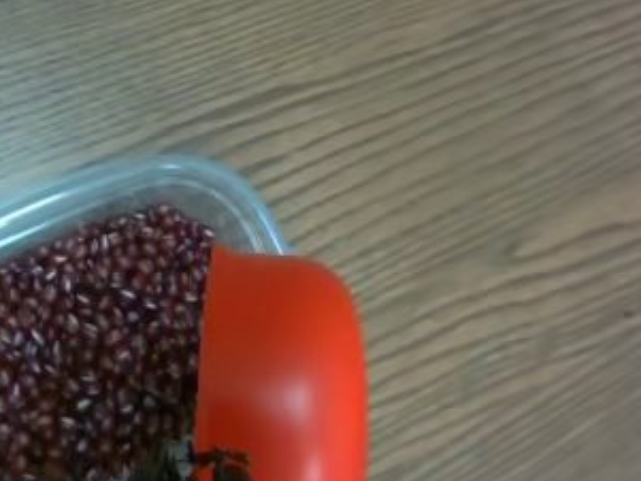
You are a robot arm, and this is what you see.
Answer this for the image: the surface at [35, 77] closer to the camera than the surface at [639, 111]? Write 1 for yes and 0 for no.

1

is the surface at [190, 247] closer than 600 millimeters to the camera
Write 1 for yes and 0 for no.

1

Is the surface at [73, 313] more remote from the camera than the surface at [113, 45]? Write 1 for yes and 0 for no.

0

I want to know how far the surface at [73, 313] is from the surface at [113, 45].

Roughly 134 millimeters.

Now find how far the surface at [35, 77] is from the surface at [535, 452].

Roughly 301 millimeters.

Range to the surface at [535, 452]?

Roughly 364 millimeters.

